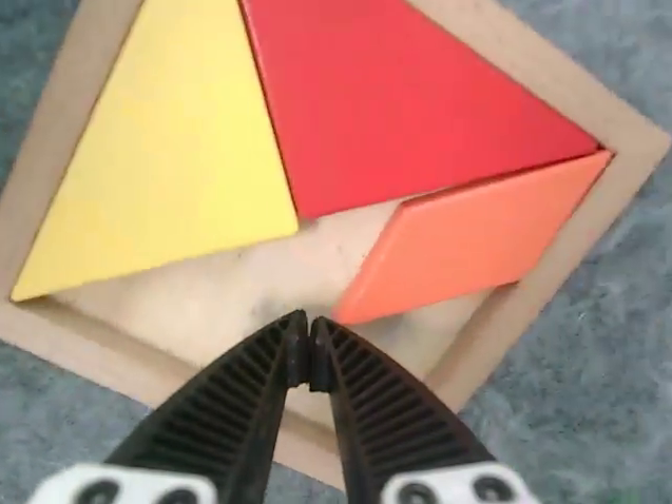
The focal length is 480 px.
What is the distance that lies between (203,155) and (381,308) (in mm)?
60

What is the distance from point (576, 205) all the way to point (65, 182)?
125mm

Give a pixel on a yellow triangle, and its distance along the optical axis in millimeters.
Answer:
(177, 179), 114 millimeters

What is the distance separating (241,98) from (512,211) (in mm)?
72

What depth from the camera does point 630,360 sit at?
14.7cm

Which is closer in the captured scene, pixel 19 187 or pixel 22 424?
pixel 19 187

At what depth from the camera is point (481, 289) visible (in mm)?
130

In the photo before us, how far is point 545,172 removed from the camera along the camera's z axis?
0.119m

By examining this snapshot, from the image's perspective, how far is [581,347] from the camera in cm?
14.4

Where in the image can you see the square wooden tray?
[177,305]

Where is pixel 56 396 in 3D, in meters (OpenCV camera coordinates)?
(-0.080, 0.042, 0.137)

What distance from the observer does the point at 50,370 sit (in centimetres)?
13.4

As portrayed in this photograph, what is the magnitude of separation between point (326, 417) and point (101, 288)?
73mm

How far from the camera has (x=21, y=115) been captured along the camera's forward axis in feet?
0.366

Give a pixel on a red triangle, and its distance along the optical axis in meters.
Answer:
[389, 104], 0.112 meters

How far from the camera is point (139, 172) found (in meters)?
0.113

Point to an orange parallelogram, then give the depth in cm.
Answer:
(472, 240), 12.4 cm

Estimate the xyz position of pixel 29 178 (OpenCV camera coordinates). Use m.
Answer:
(-0.071, -0.017, 0.111)

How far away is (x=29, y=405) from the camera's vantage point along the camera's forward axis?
0.137 m

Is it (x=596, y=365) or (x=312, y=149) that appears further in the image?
(x=596, y=365)
